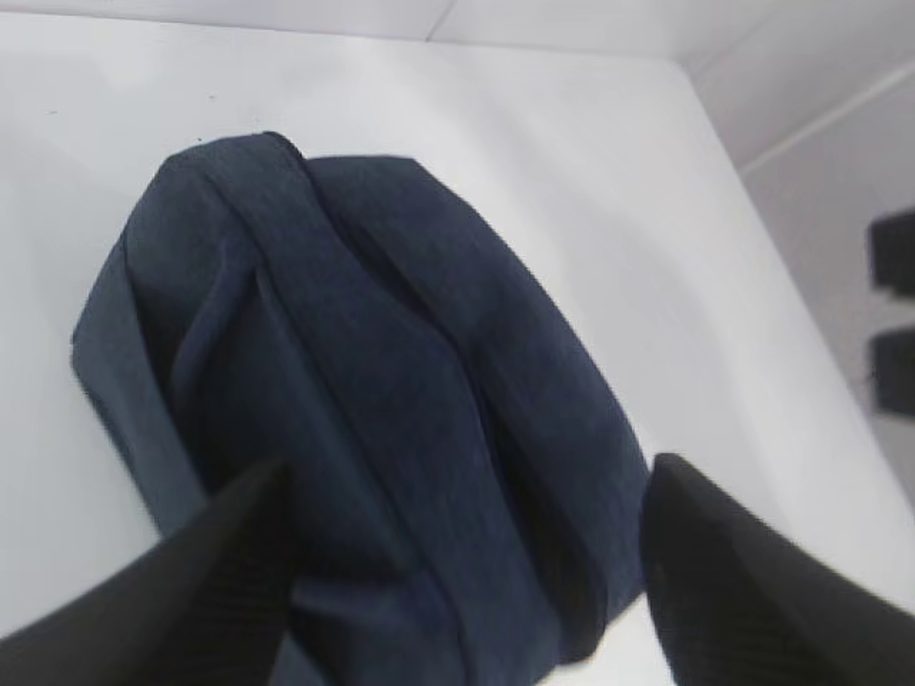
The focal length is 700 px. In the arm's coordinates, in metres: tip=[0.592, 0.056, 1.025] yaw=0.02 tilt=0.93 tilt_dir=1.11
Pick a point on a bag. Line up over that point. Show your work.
Bag: at (322, 315)
Going straight down, the gripper lands at: (163, 588)
Error right in the picture ≈ -0.009 m (as if seen from straight overhead; perspective puts the point's pixel right of the landing spot)
Error up in the picture ≈ 0.056 m
Picture right, in the arm's axes = (cos(yaw), sin(yaw)) = (cos(0.02), sin(0.02)) = (1.000, 0.020)
Picture up, in the arm's axes = (-sin(yaw), cos(yaw)) = (-0.020, 1.000)
Move = error right × picture right + error up × picture up = -0.009 × (1.000, 0.020) + 0.056 × (-0.020, 1.000) = (-0.010, 0.056) m
New position = tip + move = (0.592, 0.056) + (-0.010, 0.056) = (0.582, 0.112) m
Distance to move = √((-0.010)² + 0.056²) = 0.057 m
Lined up to begin with (within 0.02 m)? 0.057 ≥ 0.02, so no
